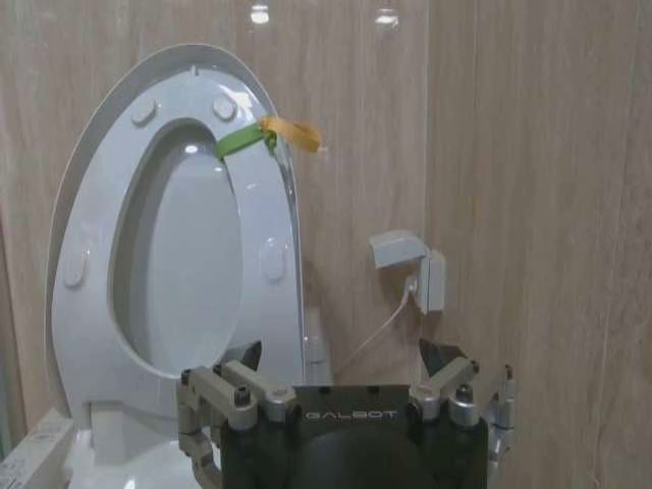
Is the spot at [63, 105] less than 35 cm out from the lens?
no
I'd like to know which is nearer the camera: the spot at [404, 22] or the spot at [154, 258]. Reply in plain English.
For the spot at [404, 22] versus the spot at [154, 258], closer to the camera is the spot at [154, 258].
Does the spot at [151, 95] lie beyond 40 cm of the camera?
yes
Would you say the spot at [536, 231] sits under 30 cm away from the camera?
no
